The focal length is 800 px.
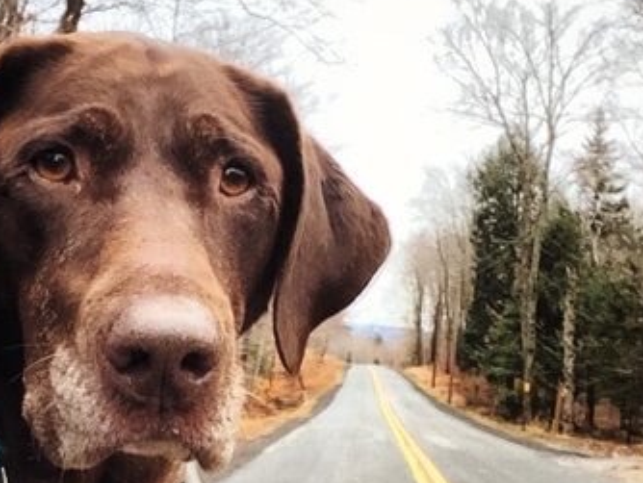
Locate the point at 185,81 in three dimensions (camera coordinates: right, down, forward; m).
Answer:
(-0.34, -0.39, 2.05)

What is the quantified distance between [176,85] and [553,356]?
122ft

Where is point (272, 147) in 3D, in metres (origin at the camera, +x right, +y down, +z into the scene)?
(-0.14, -0.26, 2.30)

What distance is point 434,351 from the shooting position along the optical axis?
67.9m

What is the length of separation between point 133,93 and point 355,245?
2.54ft

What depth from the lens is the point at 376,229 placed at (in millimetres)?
2463

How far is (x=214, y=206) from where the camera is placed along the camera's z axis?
1947 millimetres

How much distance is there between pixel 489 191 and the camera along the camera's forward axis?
143 feet

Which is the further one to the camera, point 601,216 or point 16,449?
point 601,216

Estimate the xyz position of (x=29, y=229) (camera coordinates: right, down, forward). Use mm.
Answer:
(-626, -22, 1728)

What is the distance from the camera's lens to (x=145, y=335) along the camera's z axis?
1370 mm

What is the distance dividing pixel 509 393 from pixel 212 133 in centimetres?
3816

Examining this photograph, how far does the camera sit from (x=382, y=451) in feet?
52.9

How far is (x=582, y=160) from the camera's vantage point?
34.0m

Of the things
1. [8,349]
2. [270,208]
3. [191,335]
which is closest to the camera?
[191,335]

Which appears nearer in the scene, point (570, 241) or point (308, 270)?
point (308, 270)

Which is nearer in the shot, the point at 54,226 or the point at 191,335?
the point at 191,335

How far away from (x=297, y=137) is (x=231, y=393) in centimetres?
93

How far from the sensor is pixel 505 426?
31.6m

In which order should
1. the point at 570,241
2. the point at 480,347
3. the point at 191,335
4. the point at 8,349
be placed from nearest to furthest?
the point at 191,335 → the point at 8,349 → the point at 570,241 → the point at 480,347

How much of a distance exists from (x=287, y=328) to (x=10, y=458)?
32.2 inches

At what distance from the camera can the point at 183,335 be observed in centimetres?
138

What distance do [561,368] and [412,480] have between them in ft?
82.9
